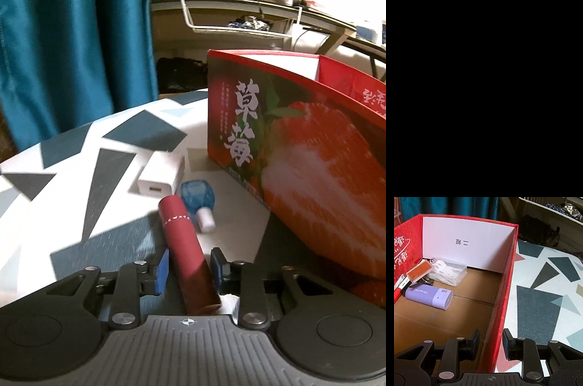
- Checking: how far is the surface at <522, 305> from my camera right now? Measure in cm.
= 29.4
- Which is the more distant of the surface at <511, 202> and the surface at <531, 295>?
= surface at <511, 202>
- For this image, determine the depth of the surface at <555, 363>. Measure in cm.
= 6.5
